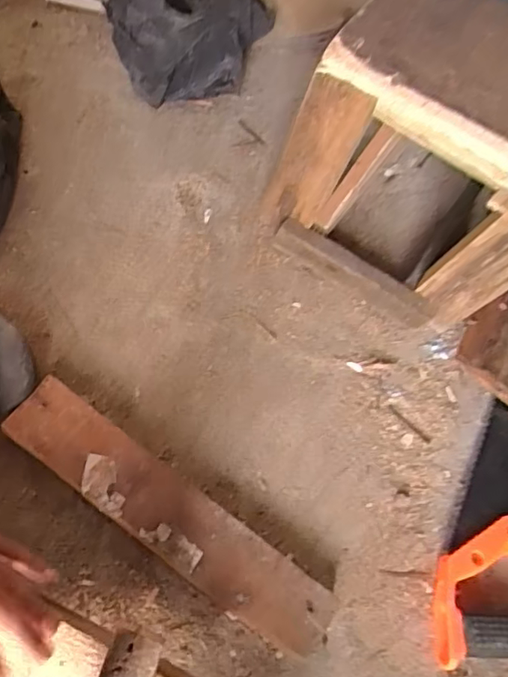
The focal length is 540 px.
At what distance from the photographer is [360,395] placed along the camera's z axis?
1.822 ft

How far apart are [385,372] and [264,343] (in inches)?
4.84

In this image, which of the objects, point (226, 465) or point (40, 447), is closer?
point (40, 447)

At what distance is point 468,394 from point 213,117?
16.25 inches

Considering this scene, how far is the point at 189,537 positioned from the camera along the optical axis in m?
0.44

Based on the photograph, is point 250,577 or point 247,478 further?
point 247,478

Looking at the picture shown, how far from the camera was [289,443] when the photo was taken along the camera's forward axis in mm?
521

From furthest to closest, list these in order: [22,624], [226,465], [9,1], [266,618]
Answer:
[9,1], [226,465], [266,618], [22,624]

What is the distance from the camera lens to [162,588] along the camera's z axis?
17.66 inches

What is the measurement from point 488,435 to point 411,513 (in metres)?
0.11

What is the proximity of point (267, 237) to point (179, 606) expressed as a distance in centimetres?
37.4

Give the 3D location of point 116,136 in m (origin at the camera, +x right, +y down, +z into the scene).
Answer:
(-0.165, -0.231, 0.612)

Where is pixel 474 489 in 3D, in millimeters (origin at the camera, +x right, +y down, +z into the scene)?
(192, 141, 541)

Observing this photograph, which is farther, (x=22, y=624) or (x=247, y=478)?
(x=247, y=478)

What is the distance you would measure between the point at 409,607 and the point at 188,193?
0.46m

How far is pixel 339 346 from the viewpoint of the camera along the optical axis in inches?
22.45

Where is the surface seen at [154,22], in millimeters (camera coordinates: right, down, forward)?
(-100, -294, 507)

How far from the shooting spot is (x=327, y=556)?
1.604 ft

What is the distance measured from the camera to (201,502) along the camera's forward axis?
1.492 ft

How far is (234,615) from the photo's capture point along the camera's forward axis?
454 millimetres

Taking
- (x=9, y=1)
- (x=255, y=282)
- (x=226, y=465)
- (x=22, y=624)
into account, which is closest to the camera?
(x=22, y=624)

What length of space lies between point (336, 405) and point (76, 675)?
0.32 metres

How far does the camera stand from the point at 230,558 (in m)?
0.44
